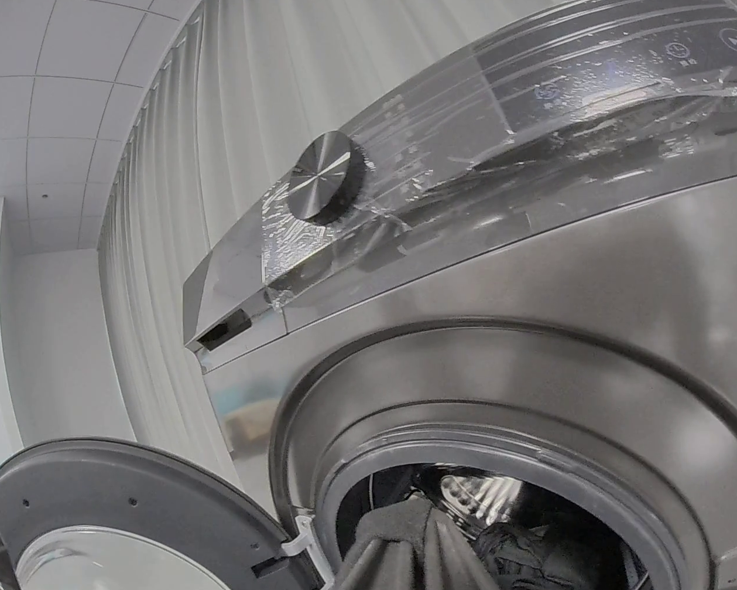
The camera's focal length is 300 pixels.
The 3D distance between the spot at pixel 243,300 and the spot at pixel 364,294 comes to 13 centimeters.
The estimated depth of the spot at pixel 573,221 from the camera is 12 centimeters.
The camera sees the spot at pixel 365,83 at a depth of 75 centimeters.
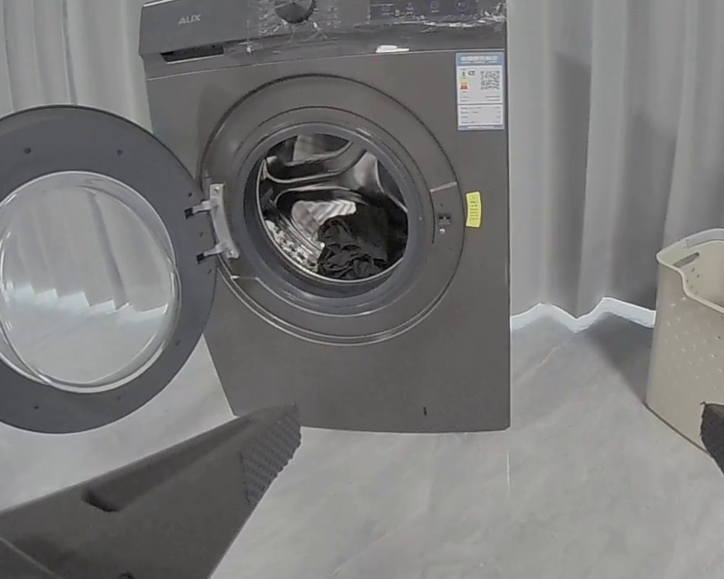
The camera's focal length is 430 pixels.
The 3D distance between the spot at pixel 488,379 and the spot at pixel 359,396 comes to 25 centimeters.
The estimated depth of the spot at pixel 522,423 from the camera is 85 centimeters.
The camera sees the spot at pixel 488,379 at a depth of 77 centimeters.
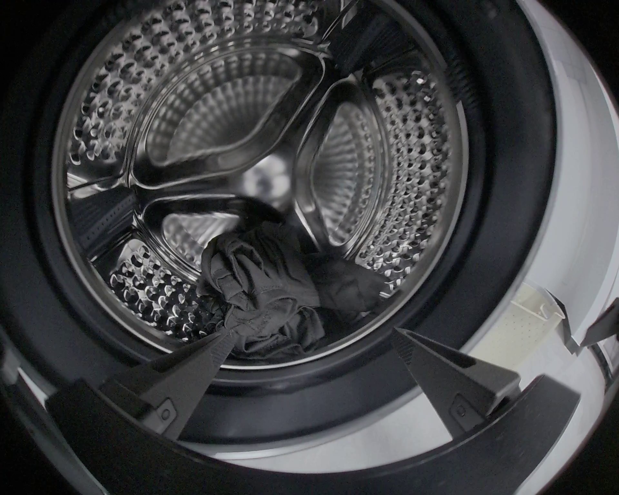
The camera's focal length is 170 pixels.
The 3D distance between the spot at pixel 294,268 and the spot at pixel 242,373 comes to 13 centimeters.
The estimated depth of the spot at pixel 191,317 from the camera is 23 centimeters.
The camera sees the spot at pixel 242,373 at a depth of 13 centimeters.
